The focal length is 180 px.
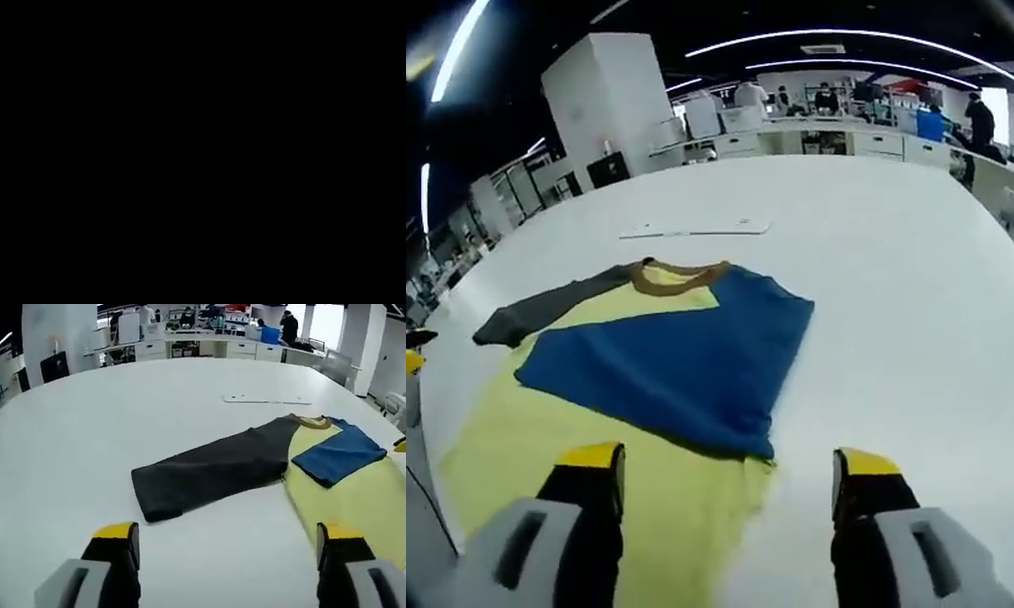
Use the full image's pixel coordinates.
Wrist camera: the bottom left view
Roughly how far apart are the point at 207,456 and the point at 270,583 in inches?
8.39

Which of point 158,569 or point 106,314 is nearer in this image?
point 158,569

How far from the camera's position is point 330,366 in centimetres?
206.5

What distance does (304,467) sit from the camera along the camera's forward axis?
0.915ft

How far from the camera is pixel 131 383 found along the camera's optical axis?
1.991 feet

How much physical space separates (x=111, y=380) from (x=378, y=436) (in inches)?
39.69

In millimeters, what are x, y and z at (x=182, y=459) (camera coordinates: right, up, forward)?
(-33, -6, 297)

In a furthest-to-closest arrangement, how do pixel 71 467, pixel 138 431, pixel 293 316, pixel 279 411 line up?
pixel 293 316 > pixel 279 411 > pixel 138 431 > pixel 71 467

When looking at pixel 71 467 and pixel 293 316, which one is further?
pixel 293 316

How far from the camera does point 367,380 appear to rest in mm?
2813

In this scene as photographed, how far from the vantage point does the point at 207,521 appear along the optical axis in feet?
0.721

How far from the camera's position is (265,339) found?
2.119 m

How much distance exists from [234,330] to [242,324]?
0.371m

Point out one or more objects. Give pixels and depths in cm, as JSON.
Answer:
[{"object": "white table", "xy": [114, 409], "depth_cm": 44.8}, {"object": "yellow T-shirt", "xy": [364, 500], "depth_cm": 21.7}, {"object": "blue sleeve", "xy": [338, 453], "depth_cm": 30.6}, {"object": "dark grey sleeve", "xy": [209, 470], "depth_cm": 27.1}]

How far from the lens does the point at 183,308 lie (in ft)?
15.531

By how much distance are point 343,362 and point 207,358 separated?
2.476 metres

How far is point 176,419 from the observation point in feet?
1.320

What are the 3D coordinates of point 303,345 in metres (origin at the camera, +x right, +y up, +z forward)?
(1.516, 1.733, 2.129)
